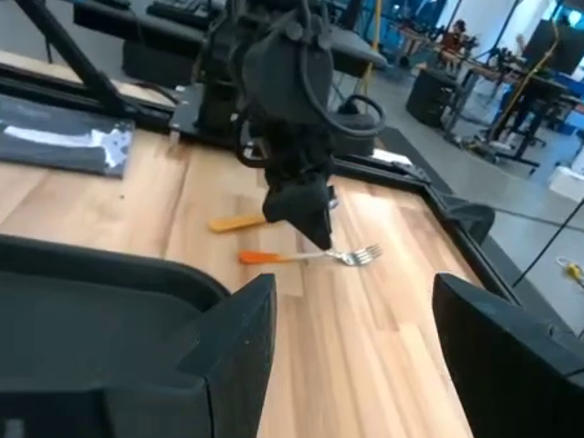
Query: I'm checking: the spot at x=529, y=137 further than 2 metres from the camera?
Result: Yes.
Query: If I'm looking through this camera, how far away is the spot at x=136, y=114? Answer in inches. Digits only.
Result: 23.9
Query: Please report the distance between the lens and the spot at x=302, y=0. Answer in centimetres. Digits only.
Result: 29.0
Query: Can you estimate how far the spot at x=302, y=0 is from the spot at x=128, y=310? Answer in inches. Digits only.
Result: 10.4
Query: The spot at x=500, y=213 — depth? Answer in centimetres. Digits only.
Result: 308.6
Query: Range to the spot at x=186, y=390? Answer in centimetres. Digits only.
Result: 5.2
